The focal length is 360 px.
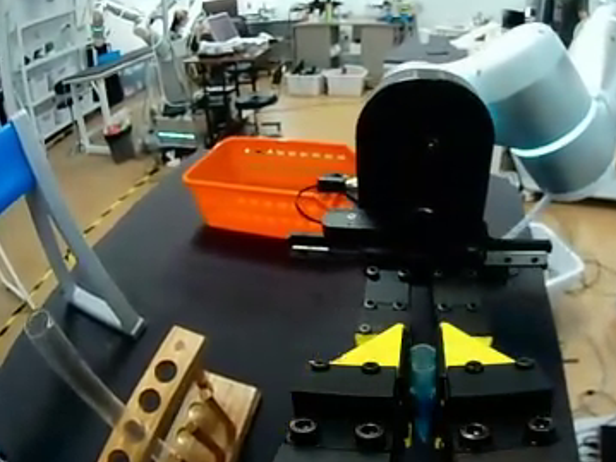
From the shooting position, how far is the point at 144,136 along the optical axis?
283.7cm

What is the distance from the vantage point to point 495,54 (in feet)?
0.833

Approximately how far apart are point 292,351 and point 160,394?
16.1 cm

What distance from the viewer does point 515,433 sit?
6.1cm

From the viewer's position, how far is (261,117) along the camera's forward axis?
10.457 feet

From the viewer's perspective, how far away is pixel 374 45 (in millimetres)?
3373

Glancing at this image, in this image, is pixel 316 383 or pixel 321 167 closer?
pixel 316 383

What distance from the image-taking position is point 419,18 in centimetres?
412.6

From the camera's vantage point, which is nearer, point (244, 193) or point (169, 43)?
point (244, 193)

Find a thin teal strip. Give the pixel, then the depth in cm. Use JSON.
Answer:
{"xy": [419, 411], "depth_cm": 9.3}

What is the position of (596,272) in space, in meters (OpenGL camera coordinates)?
(1.285, -0.231, -1.281)

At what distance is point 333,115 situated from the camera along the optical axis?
120.70 inches

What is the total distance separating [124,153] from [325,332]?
2.933 metres

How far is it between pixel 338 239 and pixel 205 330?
0.947ft

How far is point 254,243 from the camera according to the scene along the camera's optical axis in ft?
1.725

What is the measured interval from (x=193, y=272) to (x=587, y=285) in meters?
1.560

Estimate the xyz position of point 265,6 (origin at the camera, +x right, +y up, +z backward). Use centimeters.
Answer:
(-87.7, 332.2, -481.2)

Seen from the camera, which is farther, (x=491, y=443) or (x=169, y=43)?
(x=169, y=43)
